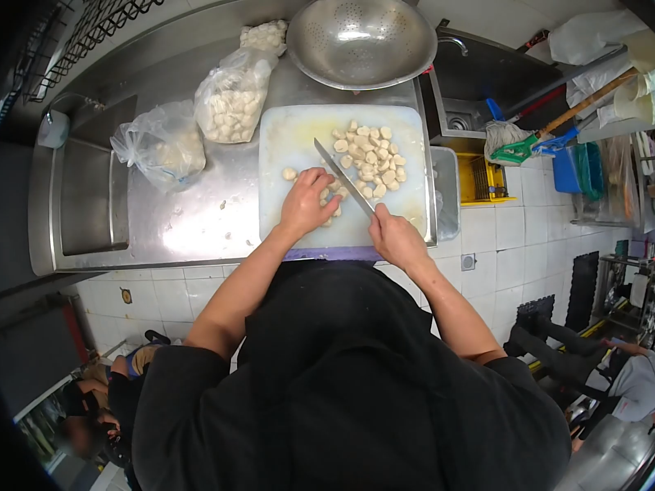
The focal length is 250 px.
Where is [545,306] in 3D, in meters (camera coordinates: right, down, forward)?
(1.885, 0.571, 1.533)

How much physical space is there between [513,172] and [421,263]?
1664mm

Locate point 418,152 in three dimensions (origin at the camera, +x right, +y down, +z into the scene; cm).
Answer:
(21.4, -22.3, 54.3)

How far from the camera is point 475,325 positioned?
1.210 feet

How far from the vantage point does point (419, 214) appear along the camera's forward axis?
1.830 ft

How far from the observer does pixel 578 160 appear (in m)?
1.084

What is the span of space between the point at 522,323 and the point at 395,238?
6.316 feet

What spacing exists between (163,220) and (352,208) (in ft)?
1.671

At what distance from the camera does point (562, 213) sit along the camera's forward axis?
1451mm

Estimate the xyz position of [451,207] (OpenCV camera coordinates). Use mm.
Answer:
(534, -164, 985)

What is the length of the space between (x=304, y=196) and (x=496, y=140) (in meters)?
0.744

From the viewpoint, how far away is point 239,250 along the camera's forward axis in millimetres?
592

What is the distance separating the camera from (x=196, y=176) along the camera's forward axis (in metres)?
0.585

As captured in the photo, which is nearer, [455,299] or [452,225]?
[455,299]

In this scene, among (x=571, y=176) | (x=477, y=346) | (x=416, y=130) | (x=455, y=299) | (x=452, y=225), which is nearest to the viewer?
(x=477, y=346)

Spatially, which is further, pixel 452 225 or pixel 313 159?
pixel 452 225

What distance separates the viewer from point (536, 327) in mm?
1504

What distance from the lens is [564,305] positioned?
1.506 meters

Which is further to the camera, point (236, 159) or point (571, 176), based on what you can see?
point (571, 176)

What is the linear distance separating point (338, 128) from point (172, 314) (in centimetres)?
171.9

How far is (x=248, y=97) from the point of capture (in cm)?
46.5

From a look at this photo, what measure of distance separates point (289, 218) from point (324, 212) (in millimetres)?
73

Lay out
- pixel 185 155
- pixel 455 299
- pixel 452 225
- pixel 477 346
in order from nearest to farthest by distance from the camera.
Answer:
pixel 477 346, pixel 455 299, pixel 185 155, pixel 452 225
